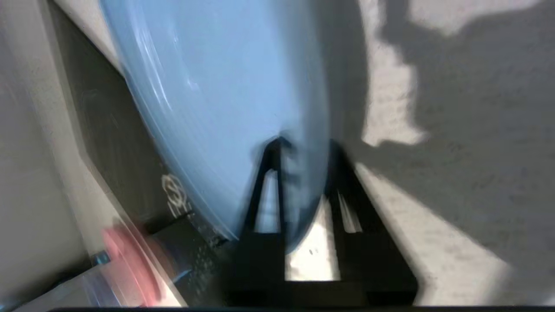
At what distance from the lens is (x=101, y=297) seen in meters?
0.518

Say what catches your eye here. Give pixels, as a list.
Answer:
- plate [225,108]
